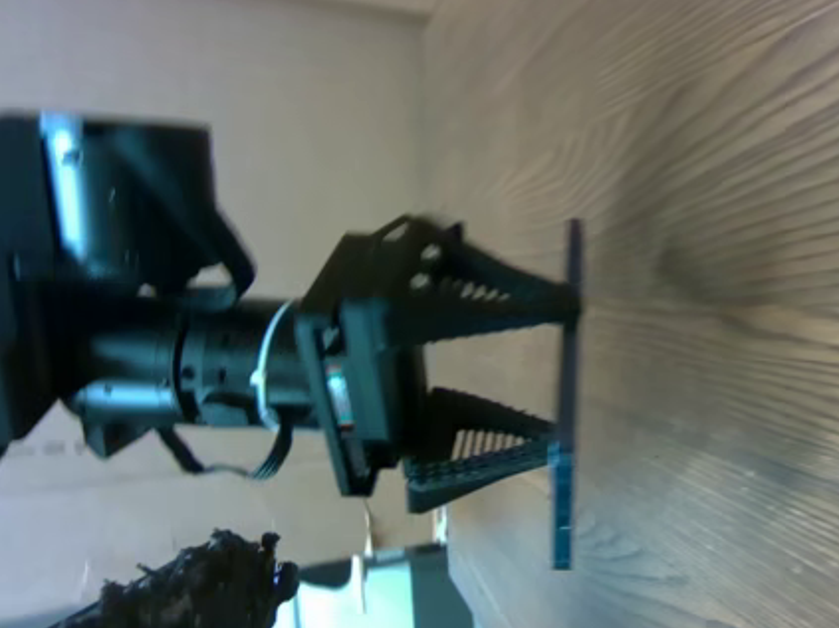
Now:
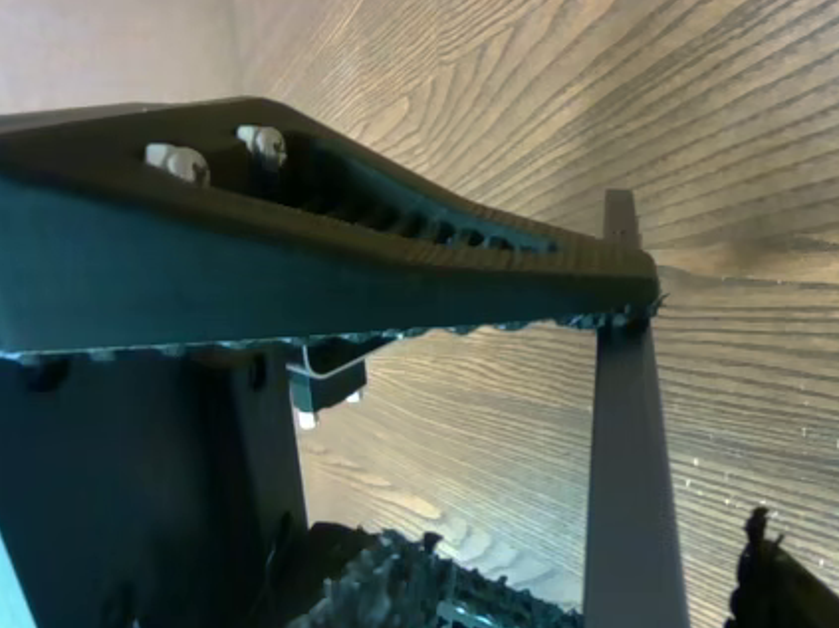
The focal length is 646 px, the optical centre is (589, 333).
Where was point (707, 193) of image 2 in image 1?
[768, 263]
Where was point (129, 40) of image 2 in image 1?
[343, 82]
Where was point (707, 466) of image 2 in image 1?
[757, 479]
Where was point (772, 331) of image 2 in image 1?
[808, 379]
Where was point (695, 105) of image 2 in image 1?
[763, 194]
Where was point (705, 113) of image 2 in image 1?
[769, 201]
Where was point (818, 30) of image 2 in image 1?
out of view
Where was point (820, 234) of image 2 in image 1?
out of view
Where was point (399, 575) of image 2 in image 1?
on the gripper
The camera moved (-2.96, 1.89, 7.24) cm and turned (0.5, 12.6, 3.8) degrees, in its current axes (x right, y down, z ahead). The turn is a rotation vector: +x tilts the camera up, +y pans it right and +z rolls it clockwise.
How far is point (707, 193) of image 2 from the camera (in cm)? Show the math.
In image 1: (768, 263)
Lens distortion: small
Corrected for the turn = (768, 263) rotated by (-0.5, -12.6, -3.8) degrees = (617, 264)
Disparity in x = 617 - 707 = -90 px
Pixels from centre = 617 - 589 = 28 px
Depth = (focal length × move right - pixels from centre × move ahead) / disparity = (646 × (-2.96) - 28 × 7.24) / (-90) = (-1912.16 - 202.72) / (-90) = -2114.88 / (-90) = 23.5 cm
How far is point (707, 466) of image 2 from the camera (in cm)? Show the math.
In image 1: (757, 479)
Lens distortion: small
Corrected for the turn = (757, 479) rotated by (-0.5, -12.6, -3.8) degrees = (621, 474)
Disparity in x = 621 - 707 = -86 px
Pixels from centre = 621 - 589 = 32 px
Depth = (focal length × move right - pixels from centre × move ahead) / disparity = (646 × (-2.96) - 32 × 7.24) / (-86) = (-1912.16 - 231.68) / (-86) = -2143.84 / (-86) = 24.9 cm
